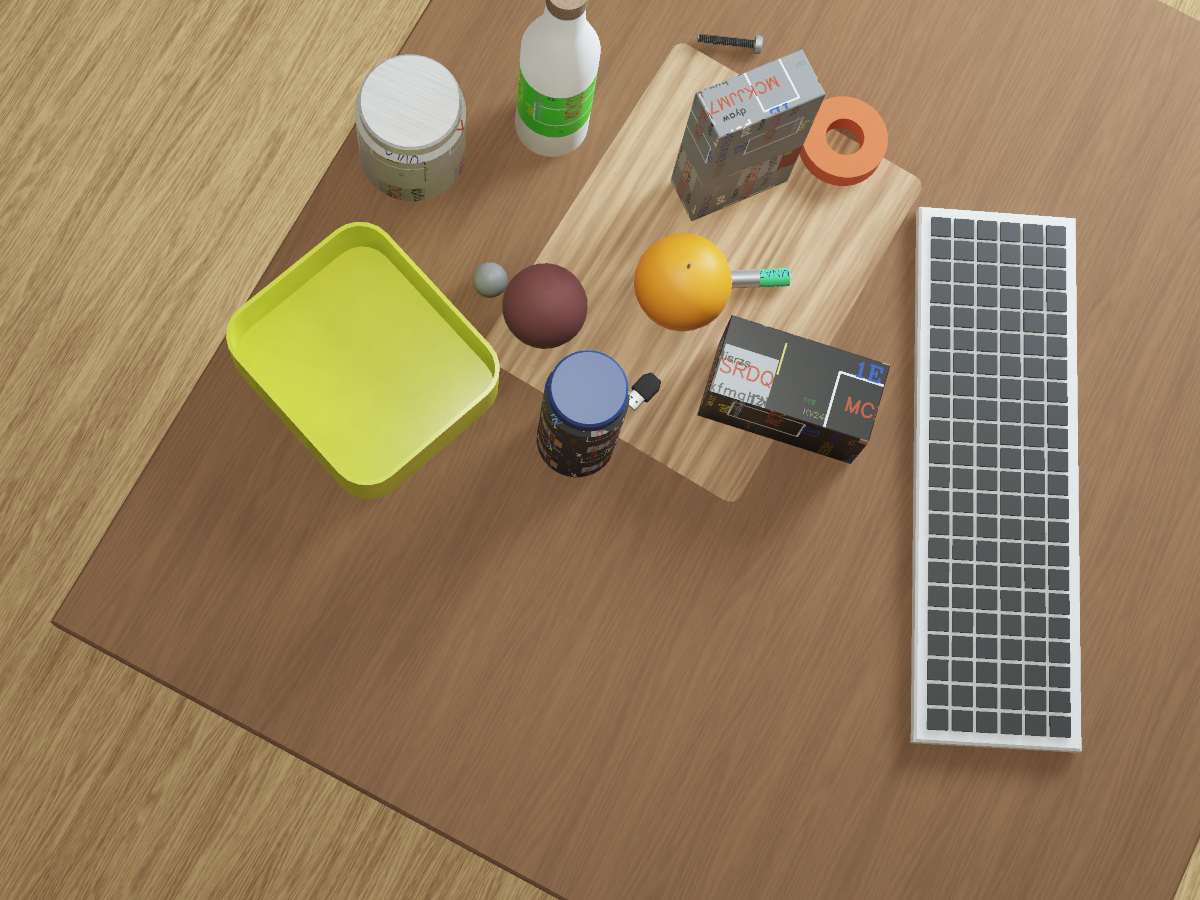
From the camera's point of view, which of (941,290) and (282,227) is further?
(282,227)

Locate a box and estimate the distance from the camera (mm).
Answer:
[793,390], 1490 mm

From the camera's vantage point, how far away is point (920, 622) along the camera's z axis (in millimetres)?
1512

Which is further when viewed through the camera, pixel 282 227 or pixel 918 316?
pixel 282 227

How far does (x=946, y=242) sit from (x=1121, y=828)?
48.0 centimetres

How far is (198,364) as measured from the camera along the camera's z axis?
236.5 centimetres

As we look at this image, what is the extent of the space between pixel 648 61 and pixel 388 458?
1.312ft

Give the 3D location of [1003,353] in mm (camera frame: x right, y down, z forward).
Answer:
(323, -77, 1571)

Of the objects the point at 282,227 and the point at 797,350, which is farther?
the point at 282,227

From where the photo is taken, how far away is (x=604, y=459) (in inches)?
59.13

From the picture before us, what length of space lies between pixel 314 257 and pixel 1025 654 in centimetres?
62.9

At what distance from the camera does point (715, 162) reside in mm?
1476

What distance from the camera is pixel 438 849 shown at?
2.25 meters

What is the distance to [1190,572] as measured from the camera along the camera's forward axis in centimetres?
155.3

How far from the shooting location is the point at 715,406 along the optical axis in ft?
4.97

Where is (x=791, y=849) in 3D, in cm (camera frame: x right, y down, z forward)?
(14.4, 30.1, 147.7)

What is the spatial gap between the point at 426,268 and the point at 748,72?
1.010 ft

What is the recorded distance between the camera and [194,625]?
148.5 cm
